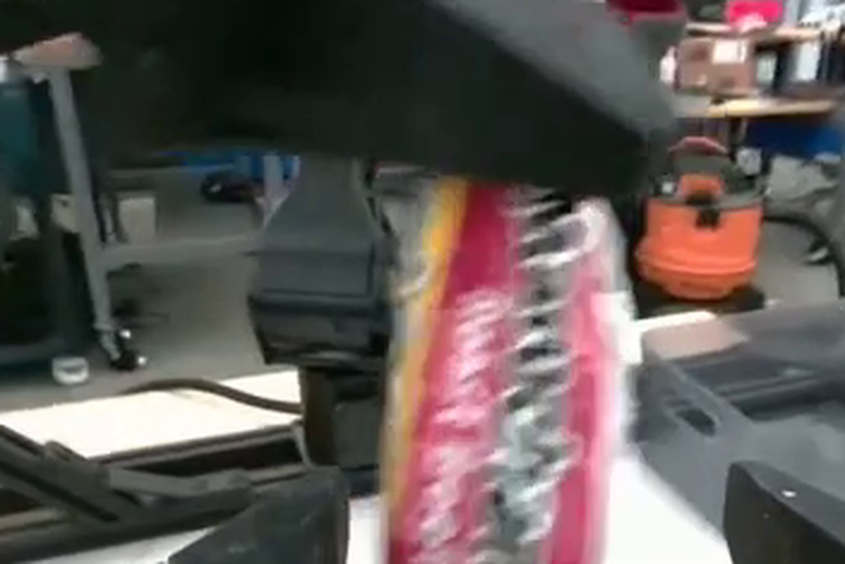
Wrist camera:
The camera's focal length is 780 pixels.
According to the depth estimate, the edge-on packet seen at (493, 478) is 9.7 centimeters from the camera.
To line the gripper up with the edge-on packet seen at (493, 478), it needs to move 0.6 centimeters left.
